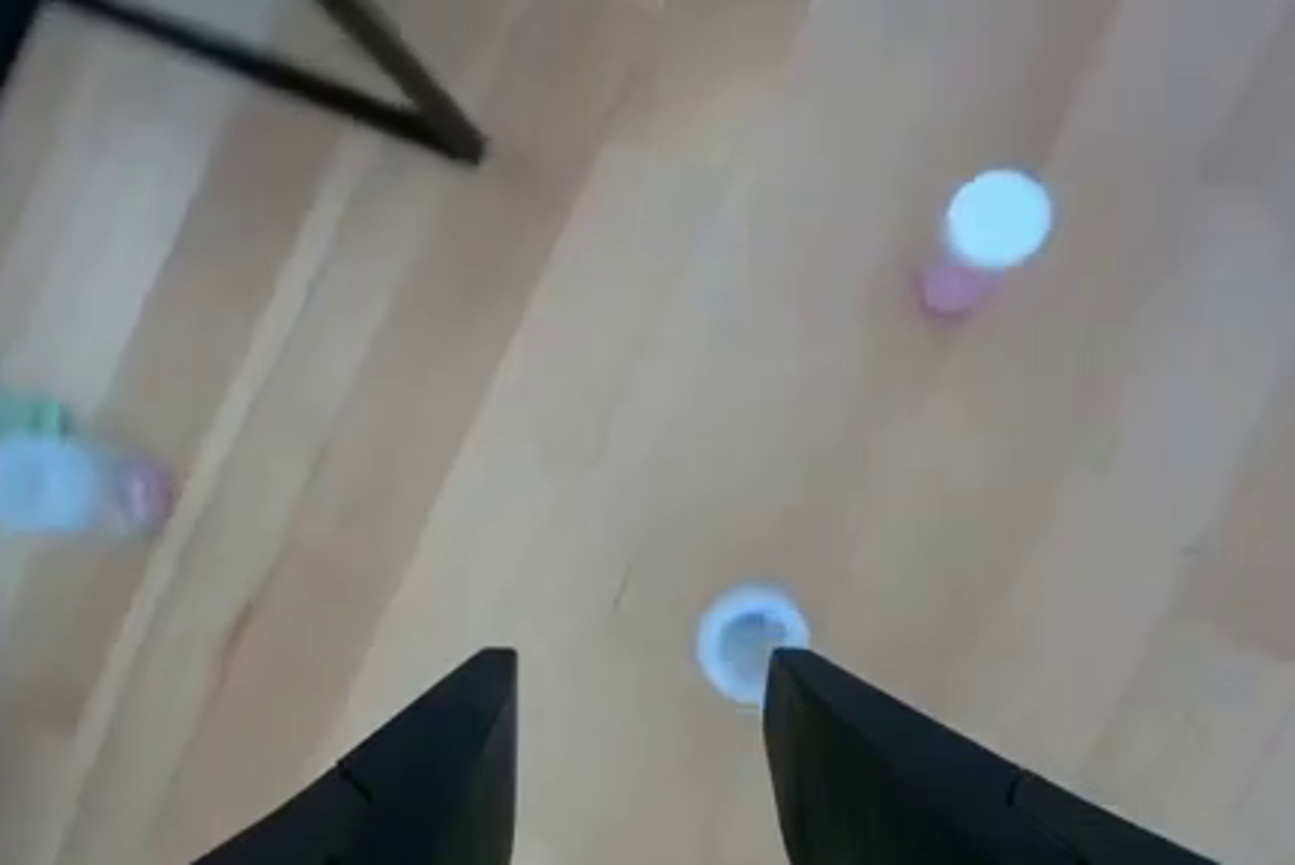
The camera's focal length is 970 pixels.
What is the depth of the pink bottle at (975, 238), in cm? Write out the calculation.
True size ≈ 2.3 cm
Endpoints: (947, 210), (1006, 269)
Apparent size = √((1006 − 947)² + (269 − 210)²) = 83 px
Depth = focal length × true size ÷ apparent size = 970 × 2.3 ÷ 83 = 26.9 cm
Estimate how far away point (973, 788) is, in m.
0.071
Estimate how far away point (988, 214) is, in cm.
26.5
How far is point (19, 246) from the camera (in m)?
0.390
